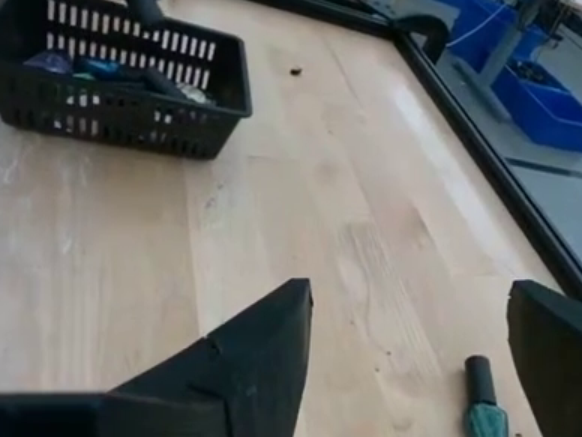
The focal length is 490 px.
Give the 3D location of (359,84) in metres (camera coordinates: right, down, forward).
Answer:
(0.077, -0.149, 0.532)

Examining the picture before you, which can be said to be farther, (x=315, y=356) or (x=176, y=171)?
(x=176, y=171)

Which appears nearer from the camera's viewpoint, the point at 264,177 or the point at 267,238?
the point at 267,238

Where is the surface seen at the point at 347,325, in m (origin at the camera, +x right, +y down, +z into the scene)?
(0.035, 0.064, 0.290)

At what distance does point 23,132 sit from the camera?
1.060 ft

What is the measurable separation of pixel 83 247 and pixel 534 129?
305.9 cm

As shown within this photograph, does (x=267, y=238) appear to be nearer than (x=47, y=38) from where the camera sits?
Yes

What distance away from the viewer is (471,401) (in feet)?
0.868

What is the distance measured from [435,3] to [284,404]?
425.5cm

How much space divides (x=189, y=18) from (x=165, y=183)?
0.257m

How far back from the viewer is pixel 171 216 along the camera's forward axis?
0.310 metres

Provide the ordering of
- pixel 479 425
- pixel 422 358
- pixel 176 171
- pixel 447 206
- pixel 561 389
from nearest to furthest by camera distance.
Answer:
pixel 561 389 < pixel 479 425 < pixel 422 358 < pixel 176 171 < pixel 447 206

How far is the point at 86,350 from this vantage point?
9.29 inches

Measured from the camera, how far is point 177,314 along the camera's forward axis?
0.263 meters

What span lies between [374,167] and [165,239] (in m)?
0.202

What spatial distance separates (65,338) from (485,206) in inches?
14.01

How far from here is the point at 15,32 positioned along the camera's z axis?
33.9cm

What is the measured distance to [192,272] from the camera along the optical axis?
285 millimetres

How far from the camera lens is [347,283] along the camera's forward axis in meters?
0.314

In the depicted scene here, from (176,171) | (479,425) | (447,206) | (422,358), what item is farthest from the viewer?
(447,206)

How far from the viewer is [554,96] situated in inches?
117.09

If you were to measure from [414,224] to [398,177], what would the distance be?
58mm

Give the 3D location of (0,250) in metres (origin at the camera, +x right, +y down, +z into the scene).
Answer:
(-0.142, 0.016, 0.261)
